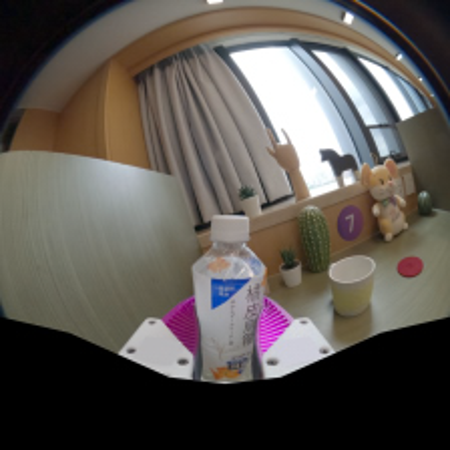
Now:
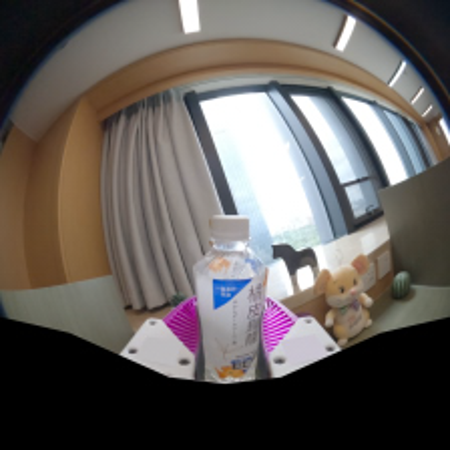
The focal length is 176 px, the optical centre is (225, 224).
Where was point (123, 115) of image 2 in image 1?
[156, 69]
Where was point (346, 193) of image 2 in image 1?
[372, 135]
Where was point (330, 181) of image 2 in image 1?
[356, 121]
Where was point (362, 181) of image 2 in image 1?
[384, 127]
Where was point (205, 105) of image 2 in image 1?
[236, 56]
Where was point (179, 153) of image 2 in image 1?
[223, 90]
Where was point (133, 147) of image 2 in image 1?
[176, 89]
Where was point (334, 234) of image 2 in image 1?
hidden
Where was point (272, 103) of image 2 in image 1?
[296, 56]
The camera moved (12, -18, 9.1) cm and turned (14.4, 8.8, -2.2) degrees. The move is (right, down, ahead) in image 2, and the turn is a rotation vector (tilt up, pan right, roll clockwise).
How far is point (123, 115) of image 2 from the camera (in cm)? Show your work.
In image 1: (156, 69)
Lens distortion: too large to triangulate
Depth by eye: about 90.7 cm
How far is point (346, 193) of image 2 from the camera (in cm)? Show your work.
In image 1: (372, 135)
Lens distortion: too large to triangulate
Depth by eye: about 102.1 cm
